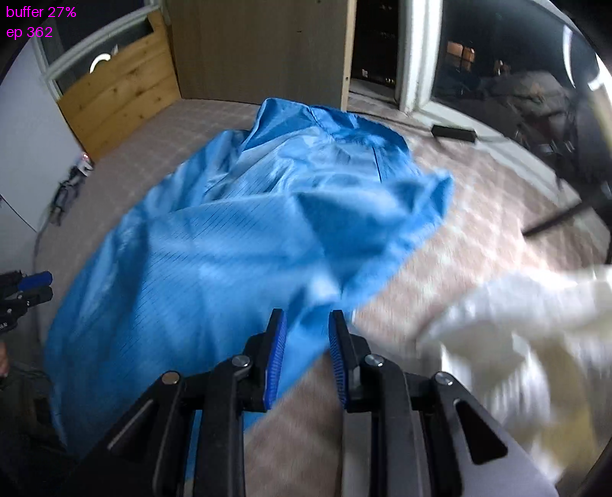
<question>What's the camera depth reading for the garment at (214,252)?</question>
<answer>7.8 inches.</answer>
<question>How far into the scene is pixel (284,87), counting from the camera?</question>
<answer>12.9 inches.</answer>
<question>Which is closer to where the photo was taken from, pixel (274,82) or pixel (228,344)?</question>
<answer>Pixel (228,344).</answer>
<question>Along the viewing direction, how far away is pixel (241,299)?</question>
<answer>7.3 inches.</answer>
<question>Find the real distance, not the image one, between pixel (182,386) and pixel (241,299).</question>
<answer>4.9 inches.</answer>
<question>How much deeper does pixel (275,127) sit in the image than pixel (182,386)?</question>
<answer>9.0 inches.</answer>
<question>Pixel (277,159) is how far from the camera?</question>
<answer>10.4 inches.</answer>
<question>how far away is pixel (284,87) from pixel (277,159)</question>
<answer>7.1 inches.</answer>
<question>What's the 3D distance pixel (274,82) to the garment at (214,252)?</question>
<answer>12.8 inches.</answer>
